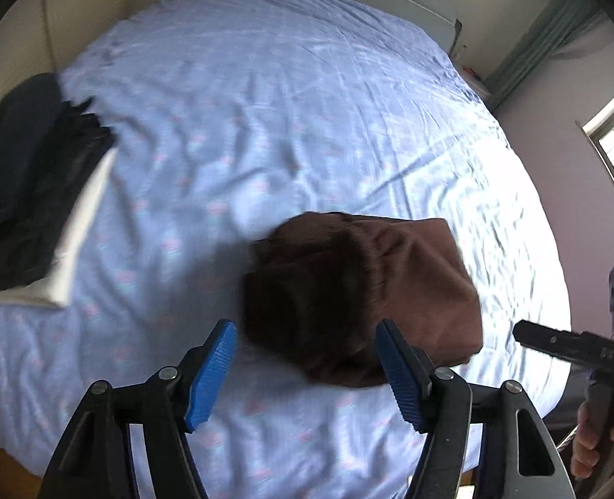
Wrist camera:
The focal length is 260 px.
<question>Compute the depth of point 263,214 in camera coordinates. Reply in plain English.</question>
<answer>Measured from the camera, point 263,214 is 31.2cm away.</answer>
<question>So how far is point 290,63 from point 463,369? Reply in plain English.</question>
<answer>The direct distance between point 290,63 and point 463,369 works out to 69.9cm.</answer>
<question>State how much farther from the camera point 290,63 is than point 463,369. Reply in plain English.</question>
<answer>Subtracting the depth of point 463,369 from that of point 290,63 gives 16.2cm.</answer>
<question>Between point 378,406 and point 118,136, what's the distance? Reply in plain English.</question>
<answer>The distance separating point 378,406 and point 118,136 is roughly 54.0cm.</answer>
